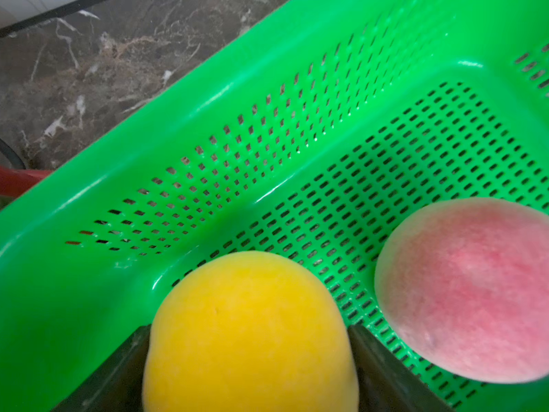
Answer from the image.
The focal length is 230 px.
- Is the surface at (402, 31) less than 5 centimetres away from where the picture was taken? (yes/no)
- No.
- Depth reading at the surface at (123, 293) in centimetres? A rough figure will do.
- 13 centimetres.
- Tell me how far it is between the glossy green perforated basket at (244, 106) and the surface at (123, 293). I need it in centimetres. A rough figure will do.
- 13 centimetres.
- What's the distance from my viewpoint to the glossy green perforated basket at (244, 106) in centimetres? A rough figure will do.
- 9 centimetres.
